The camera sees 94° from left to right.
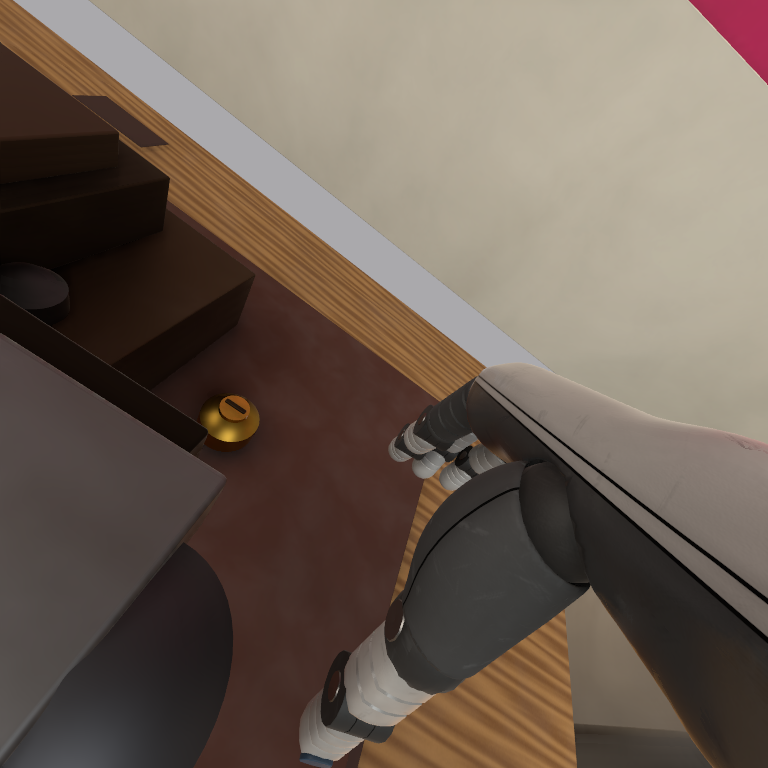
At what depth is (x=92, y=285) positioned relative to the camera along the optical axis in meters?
0.291

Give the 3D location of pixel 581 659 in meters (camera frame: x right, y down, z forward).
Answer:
(0.659, 0.920, 1.180)

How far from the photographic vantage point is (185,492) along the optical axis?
0.088 metres

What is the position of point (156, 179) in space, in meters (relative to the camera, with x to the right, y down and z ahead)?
(-0.203, -0.183, 0.316)

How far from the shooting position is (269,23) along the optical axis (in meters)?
0.686

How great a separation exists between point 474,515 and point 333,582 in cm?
29.6

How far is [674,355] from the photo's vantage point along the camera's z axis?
822 mm

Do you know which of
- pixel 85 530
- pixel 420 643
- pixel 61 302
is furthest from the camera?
pixel 61 302

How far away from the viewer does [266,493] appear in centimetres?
35.6

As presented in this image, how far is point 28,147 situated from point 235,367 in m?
0.240

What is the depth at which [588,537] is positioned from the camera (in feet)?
0.257

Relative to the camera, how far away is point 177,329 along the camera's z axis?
32.1 cm

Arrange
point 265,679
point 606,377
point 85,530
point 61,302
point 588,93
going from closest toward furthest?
point 85,530
point 61,302
point 265,679
point 588,93
point 606,377

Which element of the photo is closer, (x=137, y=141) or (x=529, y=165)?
(x=137, y=141)

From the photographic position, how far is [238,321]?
0.464 m

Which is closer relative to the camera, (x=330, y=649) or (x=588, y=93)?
(x=330, y=649)

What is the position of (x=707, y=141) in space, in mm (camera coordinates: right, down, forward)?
(550, -412, 601)

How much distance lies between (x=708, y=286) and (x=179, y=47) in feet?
3.997

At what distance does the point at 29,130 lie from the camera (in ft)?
0.760

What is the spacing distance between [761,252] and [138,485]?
1.002m

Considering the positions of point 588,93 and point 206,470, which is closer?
point 206,470

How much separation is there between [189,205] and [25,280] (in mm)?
383

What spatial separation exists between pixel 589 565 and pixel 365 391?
0.443 meters
